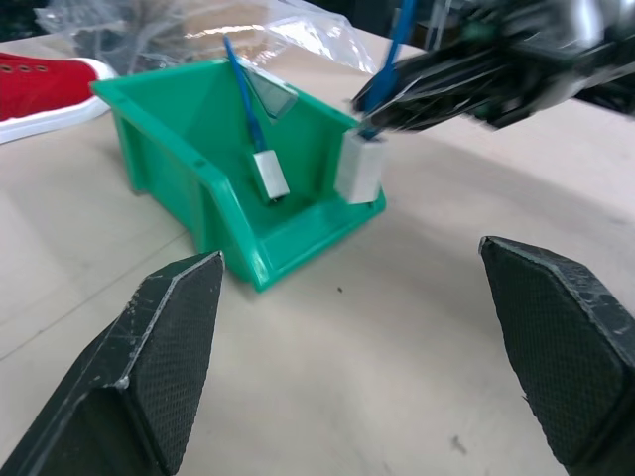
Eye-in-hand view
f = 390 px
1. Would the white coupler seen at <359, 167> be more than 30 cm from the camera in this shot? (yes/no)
No.
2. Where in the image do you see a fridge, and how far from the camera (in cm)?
I don't see the fridge anywhere in the frame.
